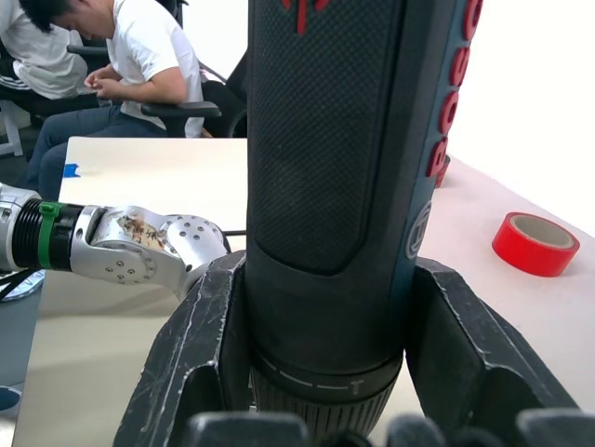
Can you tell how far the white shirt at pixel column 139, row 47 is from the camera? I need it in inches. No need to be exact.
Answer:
approximately 43 in
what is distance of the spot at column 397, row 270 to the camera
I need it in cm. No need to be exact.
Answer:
approximately 7 cm
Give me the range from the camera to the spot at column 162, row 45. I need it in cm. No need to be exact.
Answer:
approximately 111 cm
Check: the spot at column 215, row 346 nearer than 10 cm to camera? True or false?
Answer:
true
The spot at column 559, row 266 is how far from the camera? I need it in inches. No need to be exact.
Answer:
approximately 19 in
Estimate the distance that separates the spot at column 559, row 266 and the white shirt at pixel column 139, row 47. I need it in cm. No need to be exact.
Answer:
approximately 119 cm
